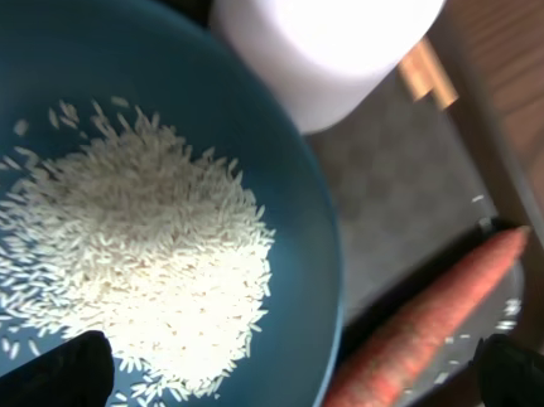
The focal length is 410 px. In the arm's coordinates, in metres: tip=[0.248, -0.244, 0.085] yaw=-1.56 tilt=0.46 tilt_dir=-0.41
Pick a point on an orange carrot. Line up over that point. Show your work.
Orange carrot: at (380, 372)
Going straight down, the gripper lands at: (254, 283)
Error right in the picture: about 0.053 m
Error up in the picture: about -0.038 m
Picture right, in the arm's axes = (cos(yaw), sin(yaw)) = (cos(-1.56), sin(-1.56)) = (0.011, -1.000)
Picture up, in the arm's axes = (-sin(yaw), cos(yaw)) = (1.000, 0.011)
Move = error right * picture right + error up * picture up = 0.053 * (0.011, -1.000) + (-0.038) * (1.000, 0.011) = (-0.037, -0.053) m
Target = tip + move = (0.248, -0.244) + (-0.037, -0.053) = (0.211, -0.297) m
Length of the move = sqrt((-0.037)^2 + (-0.053)^2) = 0.065 m
Already lined up (within 0.02 m)? 0.065 >= 0.02, so no
